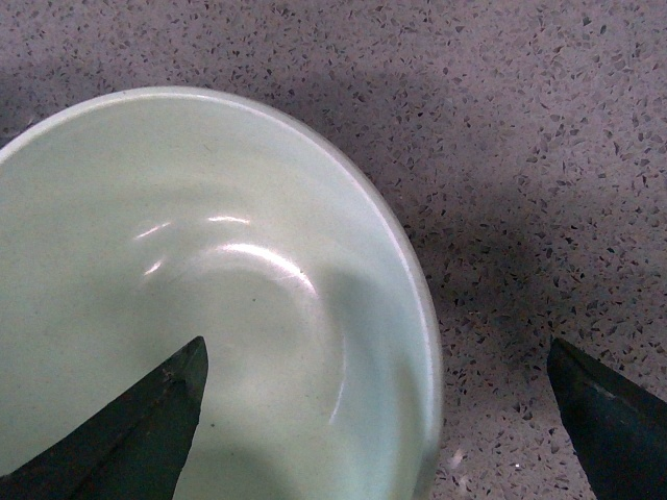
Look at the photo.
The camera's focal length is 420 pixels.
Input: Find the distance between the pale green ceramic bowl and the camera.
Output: ~13.6 cm
